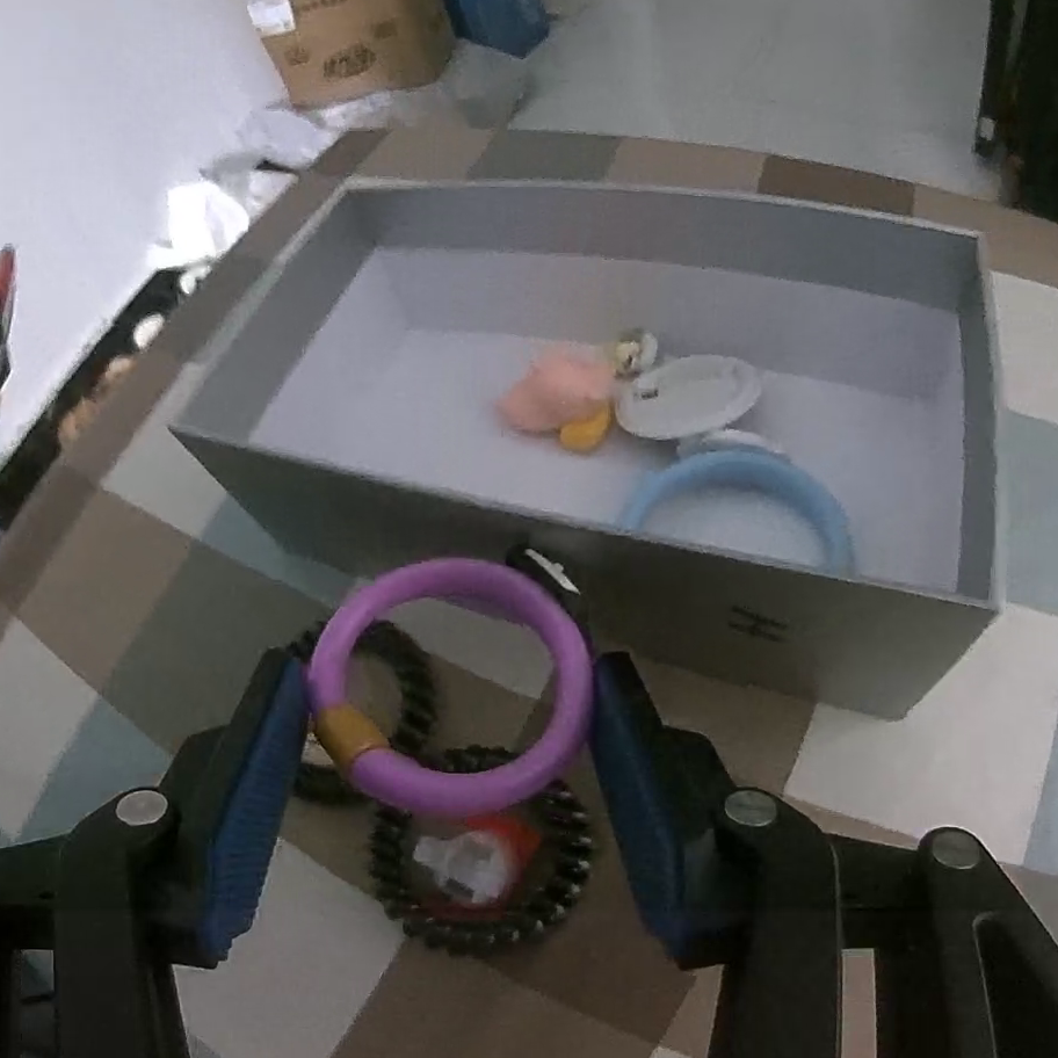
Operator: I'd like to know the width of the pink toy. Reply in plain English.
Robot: The pink toy has a width of 2.0 cm.
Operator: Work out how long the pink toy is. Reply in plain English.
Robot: At full length, the pink toy measures close to 2.9 cm.
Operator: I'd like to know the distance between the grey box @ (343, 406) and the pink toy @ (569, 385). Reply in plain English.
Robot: The vector from the grey box @ (343, 406) to the pink toy @ (569, 385) has a length of 7.4 cm.
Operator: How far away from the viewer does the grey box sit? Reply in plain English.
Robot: In this image, the depth of the grey box is roughly 22.4 cm.
